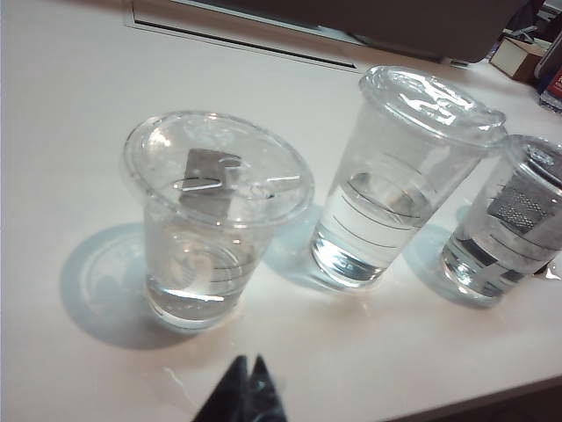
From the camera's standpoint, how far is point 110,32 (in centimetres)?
52.7

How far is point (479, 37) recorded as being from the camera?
36.11 inches

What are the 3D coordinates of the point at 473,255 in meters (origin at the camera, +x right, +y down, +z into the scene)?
(0.153, 0.036, 0.331)

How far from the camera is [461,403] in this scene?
0.269 meters

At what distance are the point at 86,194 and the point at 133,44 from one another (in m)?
0.304

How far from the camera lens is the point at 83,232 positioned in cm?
27.7

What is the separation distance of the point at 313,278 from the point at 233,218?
0.145 metres

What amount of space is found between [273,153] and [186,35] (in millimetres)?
460

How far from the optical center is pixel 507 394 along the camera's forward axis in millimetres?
291

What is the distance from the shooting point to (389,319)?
0.304m

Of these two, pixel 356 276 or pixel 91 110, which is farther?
pixel 91 110

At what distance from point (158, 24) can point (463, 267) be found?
21.24 inches

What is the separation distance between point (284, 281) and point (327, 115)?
312 mm

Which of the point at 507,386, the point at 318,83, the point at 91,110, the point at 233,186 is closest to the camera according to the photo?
the point at 233,186

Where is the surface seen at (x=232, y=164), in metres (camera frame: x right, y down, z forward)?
(-0.032, -0.027, 0.224)

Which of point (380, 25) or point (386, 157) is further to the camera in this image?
point (380, 25)

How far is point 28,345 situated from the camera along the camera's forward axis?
0.693 feet

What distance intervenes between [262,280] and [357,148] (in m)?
0.117

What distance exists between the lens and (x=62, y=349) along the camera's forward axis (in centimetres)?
21.5

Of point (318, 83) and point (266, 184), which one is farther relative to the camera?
point (318, 83)

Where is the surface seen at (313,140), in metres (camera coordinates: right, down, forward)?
(0.030, -0.086, 0.480)

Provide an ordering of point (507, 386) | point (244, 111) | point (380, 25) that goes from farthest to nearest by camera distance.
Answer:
1. point (380, 25)
2. point (244, 111)
3. point (507, 386)

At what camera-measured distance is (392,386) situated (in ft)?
0.856
